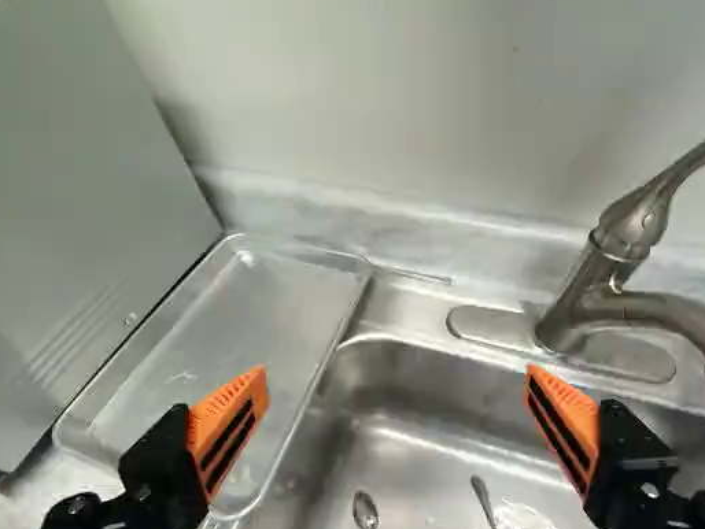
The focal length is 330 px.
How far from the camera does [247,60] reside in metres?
0.398

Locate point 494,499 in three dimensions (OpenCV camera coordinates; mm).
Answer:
(206, 345, 422)

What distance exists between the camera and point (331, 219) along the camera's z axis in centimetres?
47.7

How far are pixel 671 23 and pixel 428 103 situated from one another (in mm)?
203

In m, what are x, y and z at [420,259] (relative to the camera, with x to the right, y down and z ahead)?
(0.097, -0.005, 0.461)

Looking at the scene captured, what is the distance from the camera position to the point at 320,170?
1.512 feet

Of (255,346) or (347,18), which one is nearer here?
(347,18)

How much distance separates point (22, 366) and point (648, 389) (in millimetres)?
621

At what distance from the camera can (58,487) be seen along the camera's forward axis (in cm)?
32.9

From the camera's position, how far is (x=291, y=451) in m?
0.331

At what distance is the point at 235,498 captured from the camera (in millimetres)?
284

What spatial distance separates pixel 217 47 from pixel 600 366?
55.4 centimetres

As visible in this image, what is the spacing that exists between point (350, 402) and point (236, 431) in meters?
0.337

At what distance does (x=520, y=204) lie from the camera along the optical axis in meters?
0.382

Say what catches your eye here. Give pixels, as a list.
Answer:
- shallow clear tray (253,315)

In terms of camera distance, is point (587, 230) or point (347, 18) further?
point (587, 230)

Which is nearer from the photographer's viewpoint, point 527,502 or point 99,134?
point 99,134

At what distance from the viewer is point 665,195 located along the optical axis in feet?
0.703
